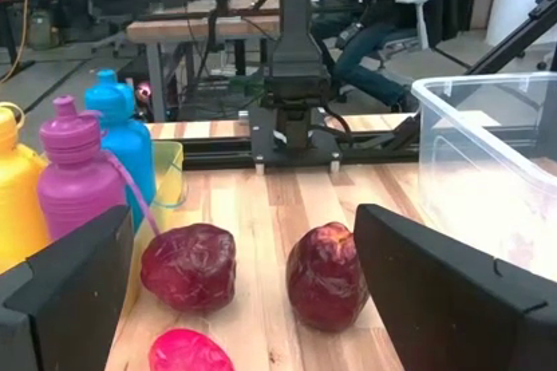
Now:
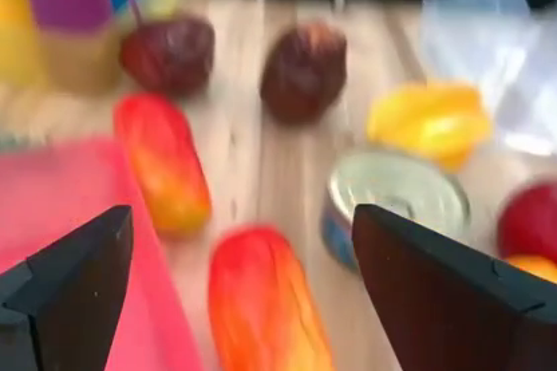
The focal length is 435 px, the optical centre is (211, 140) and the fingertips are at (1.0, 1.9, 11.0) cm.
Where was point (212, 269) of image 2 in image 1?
out of view
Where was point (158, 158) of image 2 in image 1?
out of view
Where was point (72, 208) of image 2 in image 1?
out of view
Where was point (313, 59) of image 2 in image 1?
[339, 263]
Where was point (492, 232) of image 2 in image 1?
out of view
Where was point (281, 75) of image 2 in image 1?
[310, 281]
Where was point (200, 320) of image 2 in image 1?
out of view
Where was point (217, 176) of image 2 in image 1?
out of view
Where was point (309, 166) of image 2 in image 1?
out of view
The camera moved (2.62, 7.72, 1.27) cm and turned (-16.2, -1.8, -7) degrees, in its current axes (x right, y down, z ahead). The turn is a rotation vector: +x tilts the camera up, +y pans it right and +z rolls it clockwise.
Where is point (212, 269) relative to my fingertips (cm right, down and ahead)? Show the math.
Match in image 1: out of view, so can't triangulate
Depth ≈ 22.6 cm
Right of the camera = (x - centre x) * depth / focal length = (212 - 211) * 22.6 / 435 = 0.1 cm
Down from the camera = (y - centre y) * depth / focal length = (269 - 140) * 22.6 / 435 = 6.7 cm
Offset = (right, down, depth) - fingertips = (0.1, 6.7, 22.6) - (1.0, 1.9, 11.0) = (-0.9, 4.8, 11.6) cm
Between the fingers? no
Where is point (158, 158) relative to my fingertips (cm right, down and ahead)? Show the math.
Match in image 1: out of view, so can't triangulate
Depth ≈ 27.4 cm
Right of the camera = (x - centre x) * depth / focal length = (158 - 211) * 27.4 / 435 = -3.3 cm
Down from the camera = (y - centre y) * depth / focal length = (158 - 140) * 27.4 / 435 = 1.1 cm
Offset = (right, down, depth) - fingertips = (-3.3, 1.1, 27.4) - (1.0, 1.9, 11.0) = (-4.3, -0.8, 16.4) cm
Between the fingers? no
